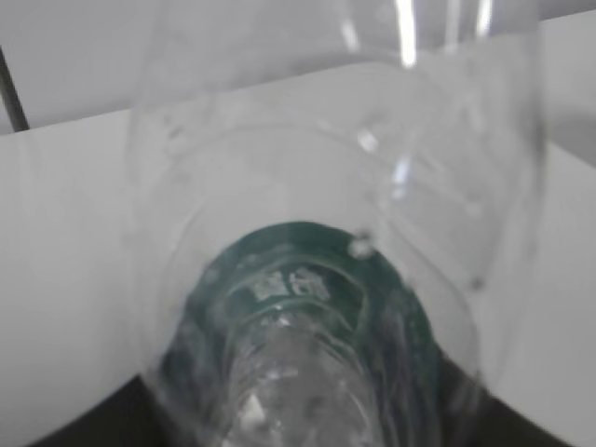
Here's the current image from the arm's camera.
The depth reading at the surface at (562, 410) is 173mm.
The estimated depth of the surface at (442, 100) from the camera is 356mm.
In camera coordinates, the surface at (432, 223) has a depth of 248mm.
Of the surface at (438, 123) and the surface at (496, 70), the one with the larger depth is the surface at (496, 70).
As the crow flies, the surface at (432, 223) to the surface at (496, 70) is 226mm.
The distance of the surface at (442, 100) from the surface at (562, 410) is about 243mm.
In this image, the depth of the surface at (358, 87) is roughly 360mm.
